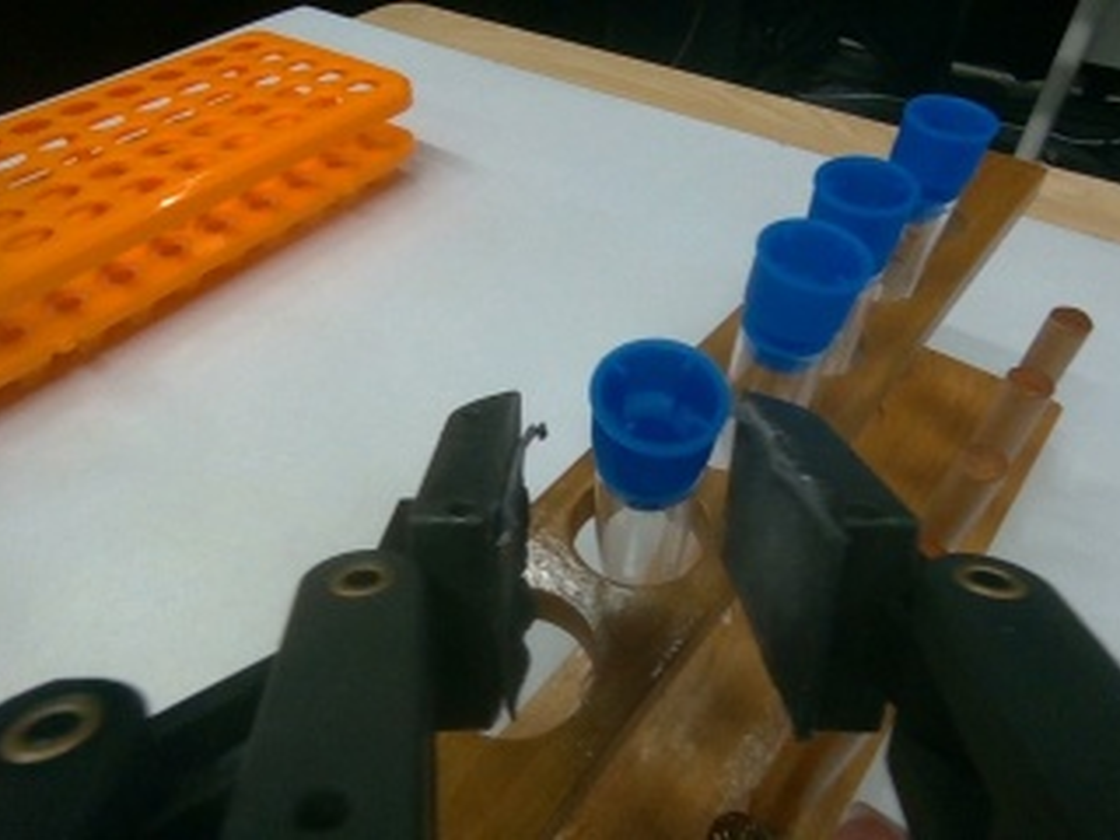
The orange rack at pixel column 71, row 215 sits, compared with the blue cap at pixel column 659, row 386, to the left in the photo.
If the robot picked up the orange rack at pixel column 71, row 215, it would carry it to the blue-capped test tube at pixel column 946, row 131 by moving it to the right in the frame.
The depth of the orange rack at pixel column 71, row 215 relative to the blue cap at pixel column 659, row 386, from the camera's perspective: farther.
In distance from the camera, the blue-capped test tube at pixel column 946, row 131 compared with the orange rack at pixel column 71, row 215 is closer.
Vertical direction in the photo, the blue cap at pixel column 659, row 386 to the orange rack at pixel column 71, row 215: up.
